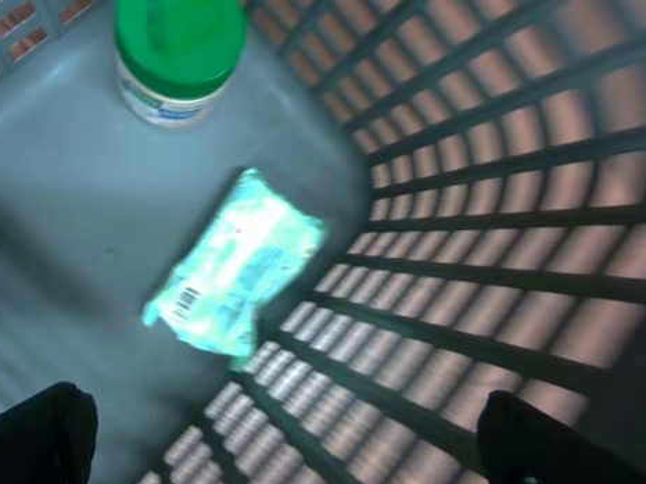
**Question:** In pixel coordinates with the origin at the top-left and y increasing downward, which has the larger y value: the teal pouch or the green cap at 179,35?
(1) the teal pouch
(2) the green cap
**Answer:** 1

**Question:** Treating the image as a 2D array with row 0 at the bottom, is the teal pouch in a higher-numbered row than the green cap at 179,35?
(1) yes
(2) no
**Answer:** 2

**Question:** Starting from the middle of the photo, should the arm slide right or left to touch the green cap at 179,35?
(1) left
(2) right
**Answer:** 1

